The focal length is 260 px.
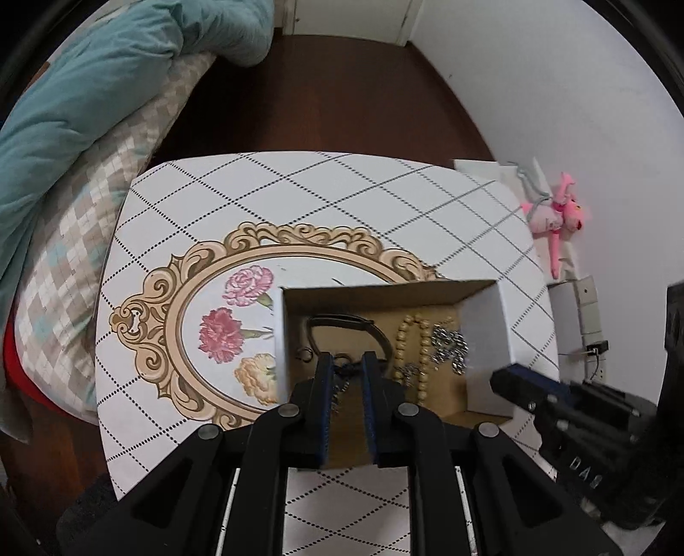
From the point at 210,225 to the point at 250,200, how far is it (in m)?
0.050

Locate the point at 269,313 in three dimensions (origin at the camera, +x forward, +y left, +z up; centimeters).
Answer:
(22.5, 6.6, -2.0)

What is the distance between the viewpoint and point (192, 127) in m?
0.782

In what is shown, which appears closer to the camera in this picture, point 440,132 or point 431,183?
point 431,183

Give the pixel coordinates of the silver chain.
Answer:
(449, 346)

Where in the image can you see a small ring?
[342, 363]

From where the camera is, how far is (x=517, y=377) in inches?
5.26

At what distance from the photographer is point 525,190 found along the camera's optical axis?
0.664 meters

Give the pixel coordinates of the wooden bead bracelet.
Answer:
[425,342]

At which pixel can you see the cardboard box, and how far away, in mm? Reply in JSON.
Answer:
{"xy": [487, 329], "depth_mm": 207}

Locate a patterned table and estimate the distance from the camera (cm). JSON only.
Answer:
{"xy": [299, 192], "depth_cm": 26.4}

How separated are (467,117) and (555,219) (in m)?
0.779

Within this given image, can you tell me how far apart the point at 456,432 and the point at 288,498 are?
0.659 feet

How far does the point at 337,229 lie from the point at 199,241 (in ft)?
0.464

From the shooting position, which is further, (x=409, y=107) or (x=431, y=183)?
(x=409, y=107)

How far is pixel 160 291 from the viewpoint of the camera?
0.692 ft

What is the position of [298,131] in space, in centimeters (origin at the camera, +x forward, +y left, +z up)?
(85.1, 17.5, 60.2)

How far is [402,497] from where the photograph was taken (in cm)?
19.4

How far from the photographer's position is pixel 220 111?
2.712 feet

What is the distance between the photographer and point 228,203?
9.74 inches

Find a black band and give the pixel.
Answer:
(350, 321)

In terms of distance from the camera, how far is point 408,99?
1045mm

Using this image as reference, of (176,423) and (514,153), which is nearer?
(176,423)
